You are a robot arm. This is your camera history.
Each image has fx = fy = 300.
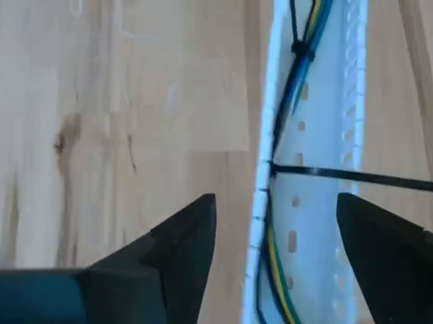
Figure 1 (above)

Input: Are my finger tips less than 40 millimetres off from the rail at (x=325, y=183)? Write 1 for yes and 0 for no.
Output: 0
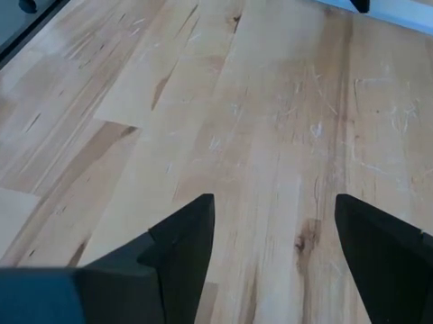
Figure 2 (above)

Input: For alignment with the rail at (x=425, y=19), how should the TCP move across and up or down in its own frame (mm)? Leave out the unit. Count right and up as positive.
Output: (+206, +94)
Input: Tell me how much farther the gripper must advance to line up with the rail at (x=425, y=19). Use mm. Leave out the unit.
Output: 309
